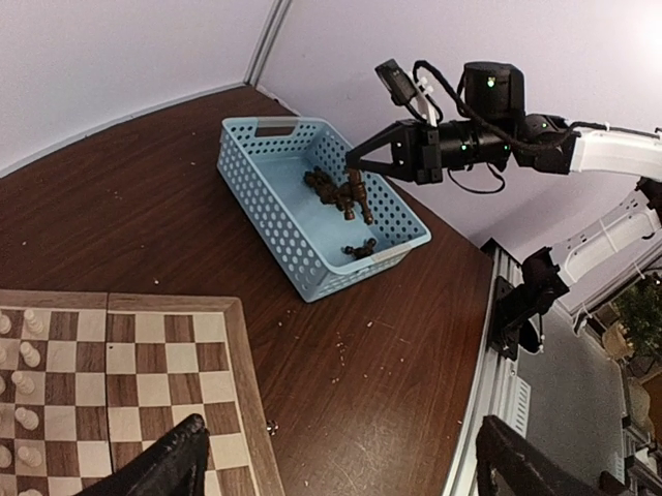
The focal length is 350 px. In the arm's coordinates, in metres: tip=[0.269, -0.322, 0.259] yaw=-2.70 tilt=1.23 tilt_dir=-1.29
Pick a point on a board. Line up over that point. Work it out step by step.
Board: pixel (131, 364)
Spot straight below the gripper: (231, 491)
Error right in the image ≈ -0.112 m
Error up in the image ≈ 0.088 m
Image right, in the arm's axes = (cos(yaw), sin(yaw)) = (cos(-2.70), sin(-2.70)) = (-0.904, -0.427)
Image up, in the arm's axes = (-sin(yaw), cos(yaw)) = (0.427, -0.904)
Move = error right * image right + error up * image up = -0.112 * (-0.904, -0.427) + 0.088 * (0.427, -0.904) = (0.139, -0.032) m
New position = tip + move = (0.269, -0.322) + (0.139, -0.032) = (0.408, -0.354) m
Distance to move = sqrt(0.139^2 + (-0.032)^2) = 0.143 m
Lined up already (within 0.02 m)? 0.143 >= 0.02, so no
